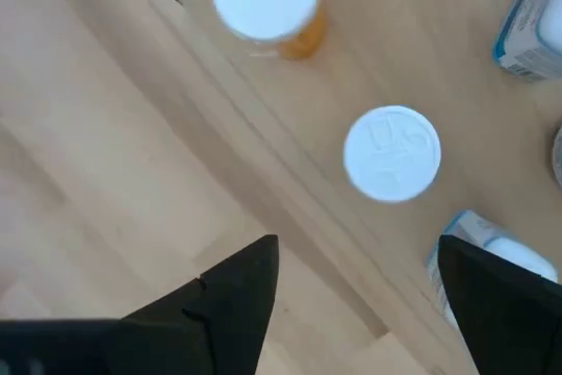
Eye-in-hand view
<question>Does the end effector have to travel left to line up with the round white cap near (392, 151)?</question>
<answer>No</answer>
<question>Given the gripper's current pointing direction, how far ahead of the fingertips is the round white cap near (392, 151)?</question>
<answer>0.034 m</answer>
